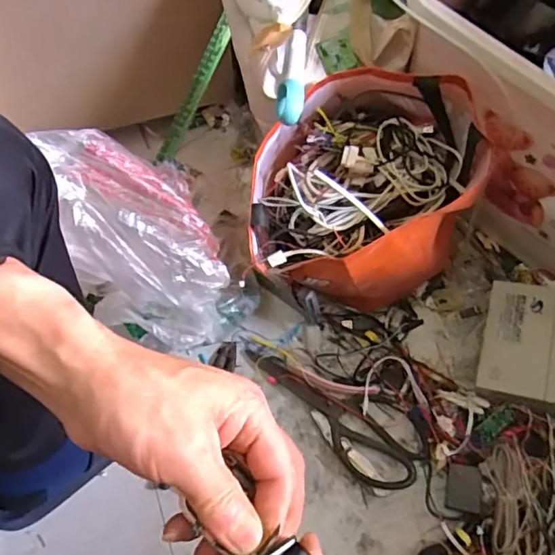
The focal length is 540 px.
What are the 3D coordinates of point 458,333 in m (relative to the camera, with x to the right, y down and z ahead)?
(0.257, 0.079, 0.770)

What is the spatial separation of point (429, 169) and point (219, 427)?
0.517 meters

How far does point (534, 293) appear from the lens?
2.321 ft

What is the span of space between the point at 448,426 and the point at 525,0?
0.524 m

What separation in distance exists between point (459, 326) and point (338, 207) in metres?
0.275

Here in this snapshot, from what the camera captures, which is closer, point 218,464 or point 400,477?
point 218,464

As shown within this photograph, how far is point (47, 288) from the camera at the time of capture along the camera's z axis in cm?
27.8

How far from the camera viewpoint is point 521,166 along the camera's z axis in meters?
0.645

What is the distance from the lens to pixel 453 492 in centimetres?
66.7

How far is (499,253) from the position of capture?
803 millimetres

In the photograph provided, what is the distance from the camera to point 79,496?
673mm

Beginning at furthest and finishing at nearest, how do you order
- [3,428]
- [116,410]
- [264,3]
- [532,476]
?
1. [532,476]
2. [264,3]
3. [3,428]
4. [116,410]

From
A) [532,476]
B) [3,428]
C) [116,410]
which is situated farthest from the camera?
[532,476]

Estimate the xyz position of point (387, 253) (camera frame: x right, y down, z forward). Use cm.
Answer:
(12.0, -2.6, 59.6)

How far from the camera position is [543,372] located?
25.86 inches

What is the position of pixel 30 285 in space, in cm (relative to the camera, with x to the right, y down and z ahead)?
(-12.4, 0.4, 27.4)

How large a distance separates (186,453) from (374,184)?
1.604 ft

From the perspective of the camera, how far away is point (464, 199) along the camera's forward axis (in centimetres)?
59.6

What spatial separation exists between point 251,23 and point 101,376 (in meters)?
0.490

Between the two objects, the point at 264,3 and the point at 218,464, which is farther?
the point at 264,3

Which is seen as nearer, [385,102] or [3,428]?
[3,428]

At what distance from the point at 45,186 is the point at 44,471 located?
1.199 feet

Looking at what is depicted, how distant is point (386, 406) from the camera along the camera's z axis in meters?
0.717
